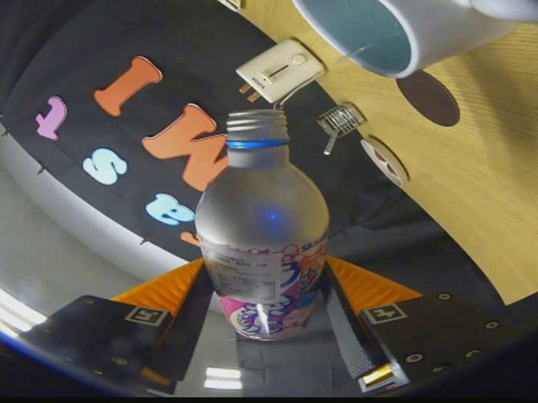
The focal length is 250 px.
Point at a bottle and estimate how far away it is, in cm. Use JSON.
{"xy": [261, 247], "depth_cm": 9.4}
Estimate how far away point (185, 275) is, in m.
0.12
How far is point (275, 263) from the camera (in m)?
0.10
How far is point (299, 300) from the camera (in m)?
0.11
